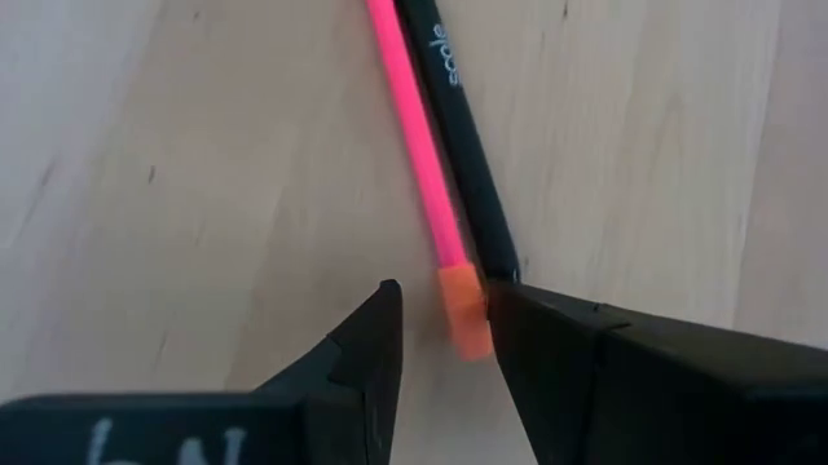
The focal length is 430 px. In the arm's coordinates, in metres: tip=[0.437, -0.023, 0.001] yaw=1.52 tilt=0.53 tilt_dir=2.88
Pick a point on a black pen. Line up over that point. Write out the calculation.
Black pen: at (430, 27)
Where the gripper would land: (450, 303)
Gap right in the picture ~ -0.006 m
Gap up in the picture ~ 0.079 m
Picture right, in the arm's axes = (cos(yaw), sin(yaw)) = (cos(1.52), sin(1.52)) = (0.051, 0.999)
Picture up, in the arm's axes = (-sin(yaw), cos(yaw)) = (-0.999, 0.051)
Move = gap right * picture right + gap up * picture up = -0.006 * (0.051, 0.999) + 0.079 * (-0.999, 0.051) = (-0.079, -0.002) m
Target = tip + move = (0.437, -0.023) + (-0.079, -0.002) = (0.358, -0.025) m
Distance to move = sqrt((-0.079)**2 + (-0.002)**2) = 0.079 m
Lined up already (within 0.02 m)? 0.079 >= 0.02, so no
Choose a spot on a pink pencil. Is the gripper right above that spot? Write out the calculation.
Pink pencil: at (463, 299)
Where the gripper would land: (450, 303)
Gap right in the picture ~ 0.004 m
Gap up in the picture ~ 0.001 m
Picture right, in the arm's axes = (cos(yaw), sin(yaw)) = (cos(1.52), sin(1.52)) = (0.051, 0.999)
Picture up, in the arm's axes = (-sin(yaw), cos(yaw)) = (-0.999, 0.051)
Move = gap right * picture right + gap up * picture up = 0.004 * (0.051, 0.999) + 0.001 * (-0.999, 0.051) = (-0.001, 0.004) m
Target = tip + move = (0.437, -0.023) + (-0.001, 0.004) = (0.436, -0.019) m
Distance to move = sqrt((-0.001)**2 + 0.004**2) = 0.004 m
Lined up (within 0.02 m)? 0.004 < 0.02, so yes
